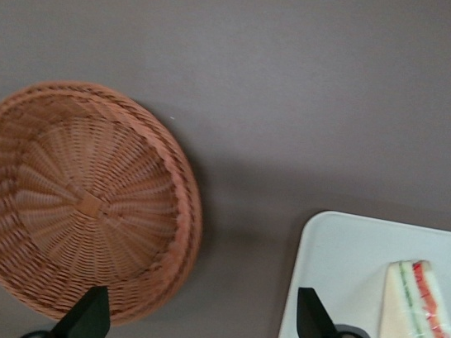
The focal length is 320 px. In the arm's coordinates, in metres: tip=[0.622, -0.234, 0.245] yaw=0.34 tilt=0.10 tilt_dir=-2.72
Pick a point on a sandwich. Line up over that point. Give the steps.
Sandwich: at (417, 305)
Spot straight below the gripper: (237, 196)
Error right in the image ≈ 0.209 m
Error up in the image ≈ -0.119 m
Image right, in the arm's axes = (cos(yaw), sin(yaw)) = (cos(0.34), sin(0.34)) = (0.943, 0.333)
Image up, in the arm's axes = (-sin(yaw), cos(yaw)) = (-0.333, 0.943)
Move = error right × image right + error up × image up = 0.209 × (0.943, 0.333) + (-0.119) × (-0.333, 0.943) = (0.237, -0.043) m
New position = tip + move = (0.622, -0.234) + (0.237, -0.043) = (0.859, -0.277) m
Distance to move = √(0.237² + (-0.043)²) = 0.241 m
Lined up already (within 0.02 m)? 0.241 ≥ 0.02, so no
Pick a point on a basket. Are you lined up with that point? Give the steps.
Basket: at (78, 201)
Spot straight below the gripper: (237, 196)
Error right in the image ≈ -0.203 m
Error up in the image ≈ -0.005 m
Image right, in the arm's axes = (cos(yaw), sin(yaw)) = (cos(0.34), sin(0.34)) = (0.943, 0.333)
Image up, in the arm's axes = (-sin(yaw), cos(yaw)) = (-0.333, 0.943)
Move = error right × image right + error up × image up = -0.203 × (0.943, 0.333) + (-0.005) × (-0.333, 0.943) = (-0.190, -0.072) m
New position = tip + move = (0.622, -0.234) + (-0.190, -0.072) = (0.432, -0.306) m
Distance to move = √((-0.190)² + (-0.072)²) = 0.203 m
Lined up (within 0.02 m)? 0.203 ≥ 0.02, so no
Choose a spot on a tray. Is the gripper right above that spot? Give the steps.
Tray: at (343, 259)
Spot straight below the gripper: (237, 196)
Error right in the image ≈ 0.134 m
Error up in the image ≈ -0.080 m
Image right, in the arm's axes = (cos(yaw), sin(yaw)) = (cos(0.34), sin(0.34)) = (0.943, 0.333)
Image up, in the arm's axes = (-sin(yaw), cos(yaw)) = (-0.333, 0.943)
Move = error right × image right + error up × image up = 0.134 × (0.943, 0.333) + (-0.080) × (-0.333, 0.943) = (0.153, -0.031) m
New position = tip + move = (0.622, -0.234) + (0.153, -0.031) = (0.775, -0.265) m
Distance to move = √(0.153² + (-0.031)²) = 0.156 m
Lined up (within 0.02 m)? 0.156 ≥ 0.02, so no
